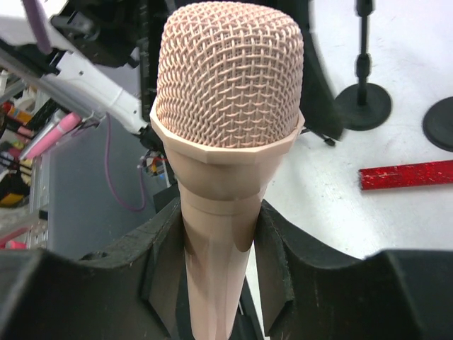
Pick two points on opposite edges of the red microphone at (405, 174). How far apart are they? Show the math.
Actual size ≈ 3.8 cm
Edges: (405, 165), (407, 187)
Size in pixels = √((407 - 405)² + (187 - 165)²) = 22 px
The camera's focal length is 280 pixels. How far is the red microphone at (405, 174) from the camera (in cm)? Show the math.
Distance from the camera = focal length · actual size / size in pixels = 280 · 3.8 / 22 = 48.4 cm
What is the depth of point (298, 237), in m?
0.09
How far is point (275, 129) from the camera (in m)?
0.08
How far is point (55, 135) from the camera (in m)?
0.95
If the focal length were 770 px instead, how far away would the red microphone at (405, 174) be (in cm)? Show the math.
Distance from the camera = focal length · actual size / size in pixels = 770 · 3.8 / 22 = 133.0 cm
